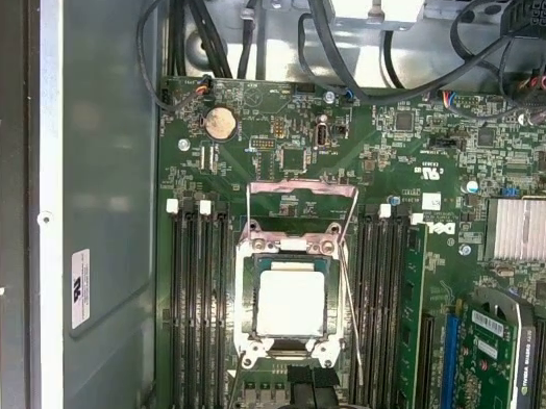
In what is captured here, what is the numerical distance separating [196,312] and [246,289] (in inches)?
1.48

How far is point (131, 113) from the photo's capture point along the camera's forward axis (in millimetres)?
230

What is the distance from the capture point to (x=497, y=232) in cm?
27.3

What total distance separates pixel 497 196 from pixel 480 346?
0.106m

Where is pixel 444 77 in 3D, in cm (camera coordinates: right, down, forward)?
(11.3, -8.3, 27.0)

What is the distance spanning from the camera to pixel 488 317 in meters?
0.238

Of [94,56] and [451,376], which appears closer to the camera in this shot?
[94,56]

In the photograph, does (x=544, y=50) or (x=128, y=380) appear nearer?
(x=128, y=380)

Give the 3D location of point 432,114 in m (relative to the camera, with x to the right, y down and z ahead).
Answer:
(0.110, -0.062, 0.282)

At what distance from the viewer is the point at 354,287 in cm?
28.3

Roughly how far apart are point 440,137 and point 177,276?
200 millimetres

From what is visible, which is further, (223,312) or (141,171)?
(223,312)

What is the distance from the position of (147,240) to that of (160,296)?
0.138 ft

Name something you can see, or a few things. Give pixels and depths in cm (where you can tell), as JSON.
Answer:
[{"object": "thin wire lever", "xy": [350, 306]}, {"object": "socket", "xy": [288, 244], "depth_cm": 27.5}]

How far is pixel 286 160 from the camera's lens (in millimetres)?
280

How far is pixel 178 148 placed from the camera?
279 mm

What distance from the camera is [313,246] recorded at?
276mm

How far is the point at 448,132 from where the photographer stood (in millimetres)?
281
